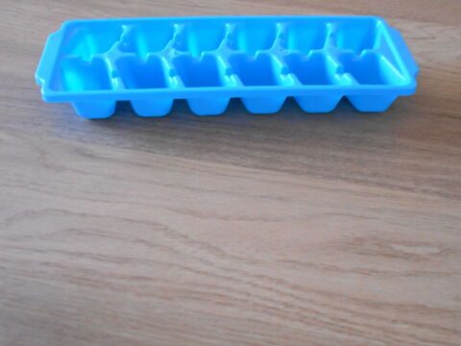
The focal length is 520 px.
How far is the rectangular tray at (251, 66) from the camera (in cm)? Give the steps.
Opposite edges: (36, 71), (416, 63)
True span ≈ 28.1 cm
Span in the image = sqrt((416 - 36)^2 + (71 - 63)^2) = 380 px
Distance = focal length * true span / span in the image = 520 * 28.1 / 380 = 38.5 cm
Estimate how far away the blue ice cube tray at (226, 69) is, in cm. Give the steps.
Opposite edges: (36, 71), (417, 64)
True span ≈ 28.1 cm
Span in the image = sqrt((417 - 36)^2 + (71 - 64)^2) = 381 px
Distance = focal length * true span / span in the image = 520 * 28.1 / 381 = 38.4 cm
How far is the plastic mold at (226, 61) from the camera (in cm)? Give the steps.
Opposite edges: (35, 73), (416, 63)
True span ≈ 28.1 cm
Span in the image = sqrt((416 - 35)^2 + (73 - 63)^2) = 381 px
Distance = focal length * true span / span in the image = 520 * 28.1 / 381 = 38.4 cm
